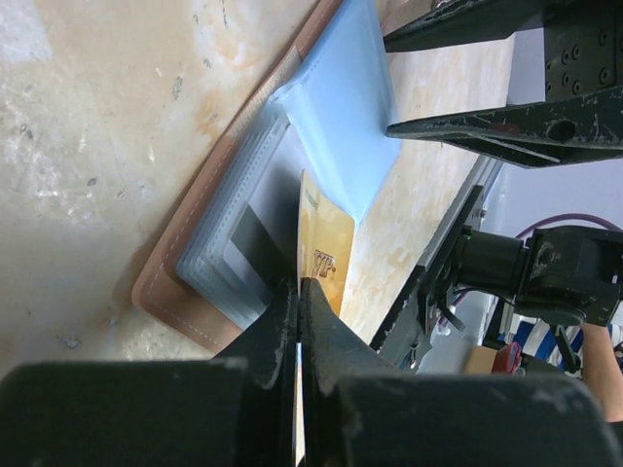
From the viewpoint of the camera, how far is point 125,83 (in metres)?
0.099

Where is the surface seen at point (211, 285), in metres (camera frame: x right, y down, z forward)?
(-0.029, 0.015, 0.120)

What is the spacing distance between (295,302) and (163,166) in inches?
2.06

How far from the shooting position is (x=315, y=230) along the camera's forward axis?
16.0cm

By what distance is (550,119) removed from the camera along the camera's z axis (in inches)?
6.12

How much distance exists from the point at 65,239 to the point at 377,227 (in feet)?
0.643

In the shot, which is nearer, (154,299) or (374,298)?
(154,299)

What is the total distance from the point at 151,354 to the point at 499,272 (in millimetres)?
370

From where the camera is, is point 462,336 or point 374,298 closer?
point 374,298

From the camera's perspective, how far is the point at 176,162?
0.118 meters

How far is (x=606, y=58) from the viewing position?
0.165m

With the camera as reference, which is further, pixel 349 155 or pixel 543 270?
pixel 543 270

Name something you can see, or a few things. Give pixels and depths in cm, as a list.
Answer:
- yellow-orange credit card (325,248): 17.1 cm

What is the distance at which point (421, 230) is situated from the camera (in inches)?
13.90

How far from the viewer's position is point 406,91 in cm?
25.6

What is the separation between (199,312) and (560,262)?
1.163ft

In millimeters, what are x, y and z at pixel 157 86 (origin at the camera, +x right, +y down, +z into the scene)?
(-40, -38, 107)

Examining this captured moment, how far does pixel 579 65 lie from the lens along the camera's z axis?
0.180m
